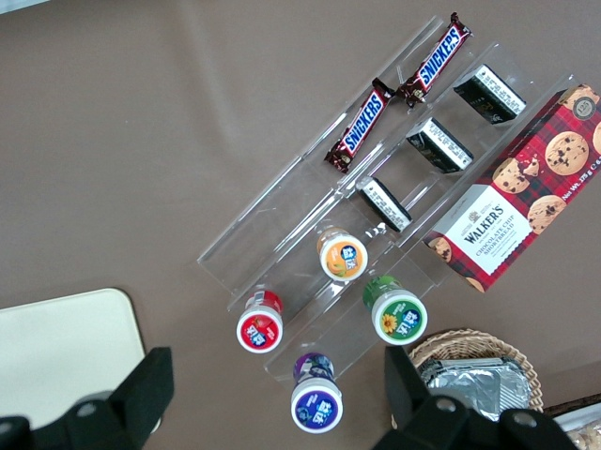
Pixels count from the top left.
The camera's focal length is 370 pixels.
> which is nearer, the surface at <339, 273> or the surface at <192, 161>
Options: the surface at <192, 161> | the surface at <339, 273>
the surface at <339, 273>
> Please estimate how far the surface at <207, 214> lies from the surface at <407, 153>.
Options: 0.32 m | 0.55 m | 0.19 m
0.32 m
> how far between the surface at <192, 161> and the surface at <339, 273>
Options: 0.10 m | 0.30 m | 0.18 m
0.30 m
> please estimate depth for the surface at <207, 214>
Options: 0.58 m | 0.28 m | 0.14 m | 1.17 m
0.58 m
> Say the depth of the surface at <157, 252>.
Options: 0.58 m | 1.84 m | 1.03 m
0.58 m
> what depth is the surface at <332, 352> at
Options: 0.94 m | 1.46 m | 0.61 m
0.61 m
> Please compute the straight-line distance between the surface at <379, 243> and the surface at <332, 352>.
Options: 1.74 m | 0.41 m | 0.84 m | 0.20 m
0.20 m
